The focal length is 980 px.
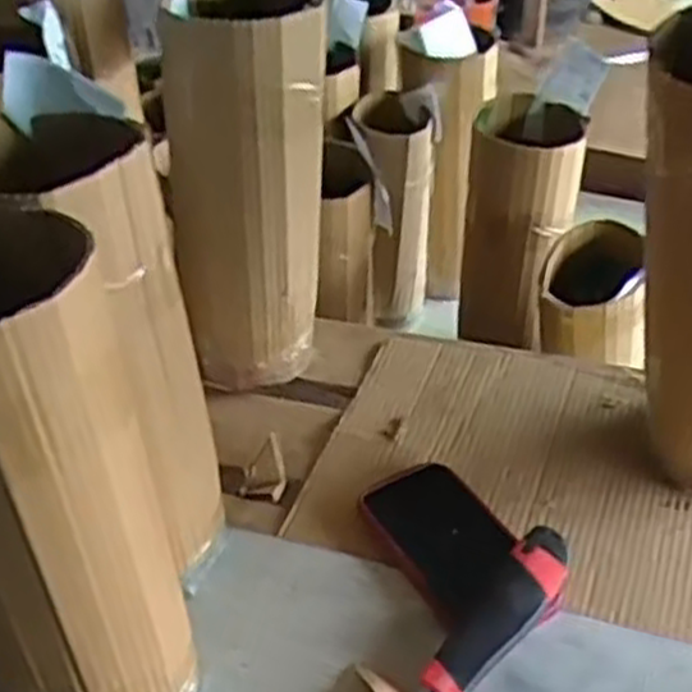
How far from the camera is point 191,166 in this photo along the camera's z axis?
2.305ft

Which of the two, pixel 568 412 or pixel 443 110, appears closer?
pixel 568 412

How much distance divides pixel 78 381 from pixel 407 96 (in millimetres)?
915

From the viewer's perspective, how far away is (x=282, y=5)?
2.142 feet

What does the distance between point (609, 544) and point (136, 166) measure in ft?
1.320

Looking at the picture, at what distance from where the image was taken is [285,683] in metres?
0.604

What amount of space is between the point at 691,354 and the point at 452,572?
21.3cm

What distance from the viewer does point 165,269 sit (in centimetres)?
55.6

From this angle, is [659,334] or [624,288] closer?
[659,334]

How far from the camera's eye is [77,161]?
57.2cm

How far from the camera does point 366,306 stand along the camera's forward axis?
4.164 feet

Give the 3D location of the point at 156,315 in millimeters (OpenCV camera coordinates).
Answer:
(-109, -17, 564)

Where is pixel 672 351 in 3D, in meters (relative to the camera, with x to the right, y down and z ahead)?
(0.220, 0.004, 0.668)

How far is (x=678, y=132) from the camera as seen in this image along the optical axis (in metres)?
0.515

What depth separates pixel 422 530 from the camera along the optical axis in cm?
67.9

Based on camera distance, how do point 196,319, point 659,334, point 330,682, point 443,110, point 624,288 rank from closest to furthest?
1. point 330,682
2. point 659,334
3. point 196,319
4. point 624,288
5. point 443,110

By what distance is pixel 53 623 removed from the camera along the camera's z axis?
0.473 m

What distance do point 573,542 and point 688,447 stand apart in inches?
4.16

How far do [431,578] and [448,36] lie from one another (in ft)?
2.488

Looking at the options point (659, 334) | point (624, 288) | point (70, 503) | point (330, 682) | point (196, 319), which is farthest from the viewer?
point (624, 288)

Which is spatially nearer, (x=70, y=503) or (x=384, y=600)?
(x=70, y=503)

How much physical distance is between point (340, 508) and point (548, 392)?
207 millimetres

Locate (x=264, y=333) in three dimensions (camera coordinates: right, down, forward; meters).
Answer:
(-0.065, -0.010, 0.785)
